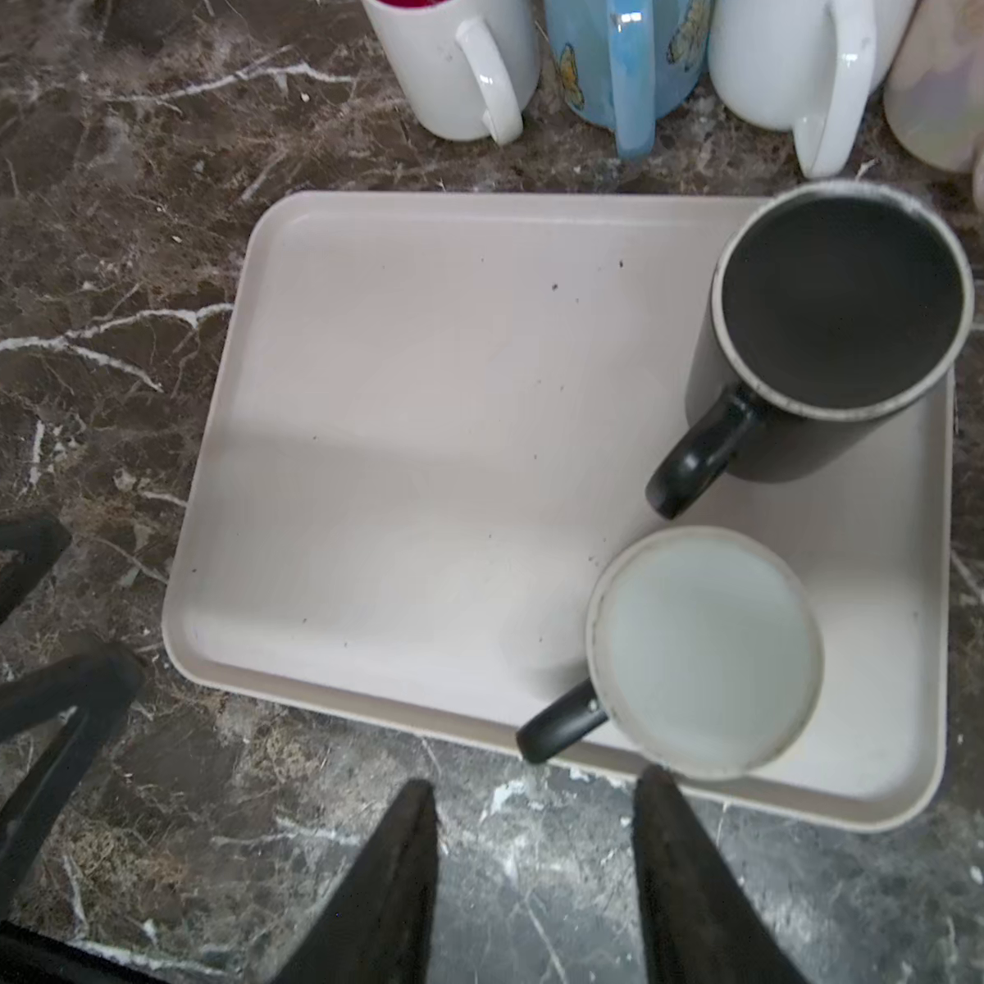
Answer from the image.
Query: In the picture, is moving to the upside-down mug from the centre a move towards or away from the right edge?
Result: towards
Query: Pushing it away from the image centre, which direction does the upside-down mug go: left or right?
Result: right
